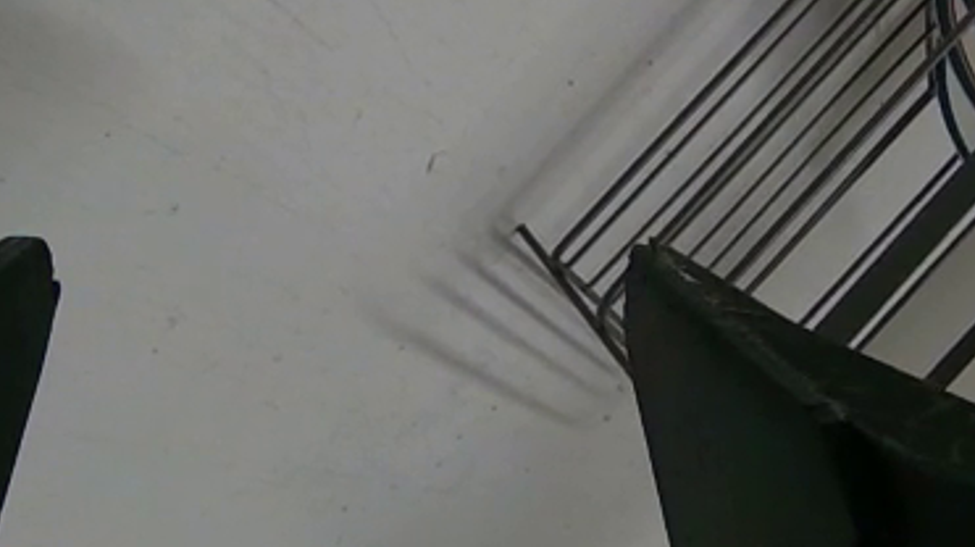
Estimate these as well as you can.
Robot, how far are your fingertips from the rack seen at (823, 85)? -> Roughly 40.2cm.
